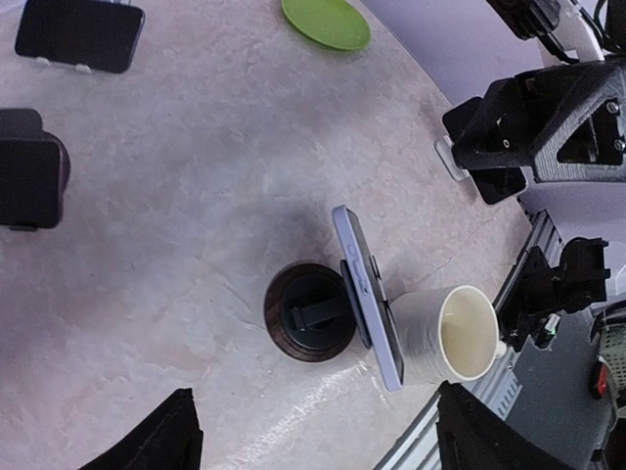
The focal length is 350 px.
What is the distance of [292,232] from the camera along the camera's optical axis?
339 millimetres

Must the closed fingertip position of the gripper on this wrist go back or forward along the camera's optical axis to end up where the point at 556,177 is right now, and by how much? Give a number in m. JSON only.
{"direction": "forward", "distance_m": 0.042}

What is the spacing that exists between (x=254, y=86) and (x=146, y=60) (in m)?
0.133

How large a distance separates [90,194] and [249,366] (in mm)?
209

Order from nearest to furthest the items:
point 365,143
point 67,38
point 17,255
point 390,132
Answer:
1. point 17,255
2. point 67,38
3. point 365,143
4. point 390,132

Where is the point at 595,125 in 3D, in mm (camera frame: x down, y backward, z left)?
(-66, -152, -169)

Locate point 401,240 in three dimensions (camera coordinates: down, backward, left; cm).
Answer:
(0.6, -39.5, -10.2)

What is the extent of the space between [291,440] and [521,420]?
363 millimetres

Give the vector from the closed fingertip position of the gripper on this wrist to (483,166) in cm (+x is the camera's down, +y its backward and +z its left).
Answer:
(-9.2, -9.4, -10.1)

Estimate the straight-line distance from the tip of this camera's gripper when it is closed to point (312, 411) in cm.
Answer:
22.7

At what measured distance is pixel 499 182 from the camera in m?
0.429

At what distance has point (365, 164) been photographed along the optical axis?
40.7 cm

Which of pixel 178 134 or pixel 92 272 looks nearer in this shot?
pixel 92 272

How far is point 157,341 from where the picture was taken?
25.6 cm

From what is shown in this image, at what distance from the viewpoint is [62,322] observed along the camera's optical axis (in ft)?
0.736

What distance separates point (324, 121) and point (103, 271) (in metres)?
0.293

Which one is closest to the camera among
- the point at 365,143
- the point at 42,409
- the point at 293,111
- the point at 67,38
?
the point at 42,409

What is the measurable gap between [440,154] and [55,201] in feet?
1.564

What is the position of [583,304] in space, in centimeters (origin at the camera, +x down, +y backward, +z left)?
(9.4, -37.0, -37.2)

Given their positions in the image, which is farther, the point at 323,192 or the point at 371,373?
the point at 323,192

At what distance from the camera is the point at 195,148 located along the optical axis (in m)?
0.321

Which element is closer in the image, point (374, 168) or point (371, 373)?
point (371, 373)

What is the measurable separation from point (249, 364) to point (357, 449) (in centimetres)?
14.1

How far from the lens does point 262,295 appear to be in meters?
0.307

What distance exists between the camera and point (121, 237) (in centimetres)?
26.8

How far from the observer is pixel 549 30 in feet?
0.466

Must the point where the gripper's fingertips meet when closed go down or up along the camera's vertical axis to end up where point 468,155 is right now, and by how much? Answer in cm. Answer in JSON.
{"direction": "up", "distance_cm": 10.0}
